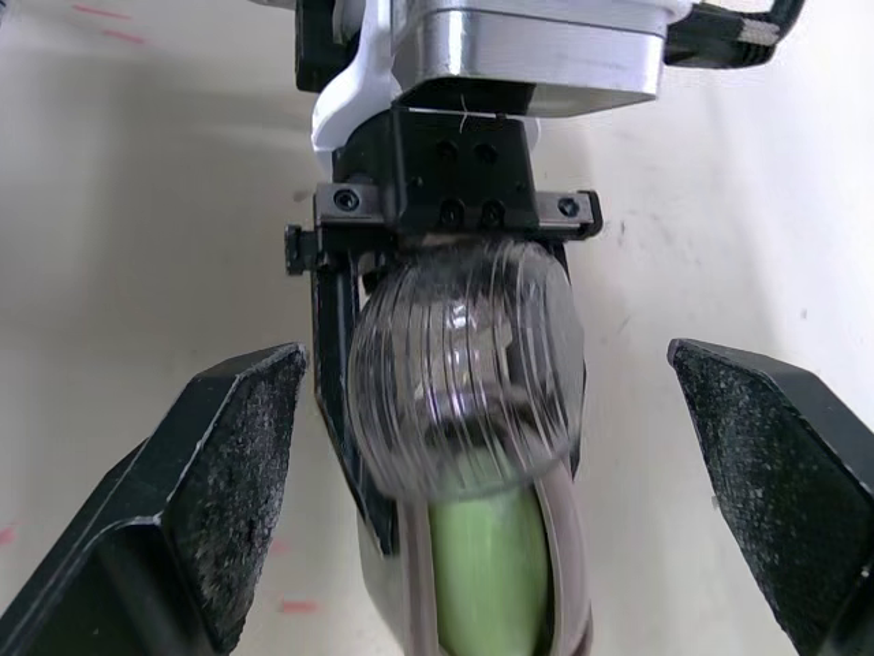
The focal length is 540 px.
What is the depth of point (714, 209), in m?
0.260
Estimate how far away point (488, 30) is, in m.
0.085
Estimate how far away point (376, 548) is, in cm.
12.0
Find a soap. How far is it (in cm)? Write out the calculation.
Pixel: (486, 566)
Edge pixels: (436, 578), (547, 570)
Span in pixels = sqrt((547 - 436)**2 + (578 - 570)**2) = 111 px
True span ~ 2.1 cm
Depth = focal length * true span / span in pixels = 540 * 2.1 / 111 = 10.2 cm
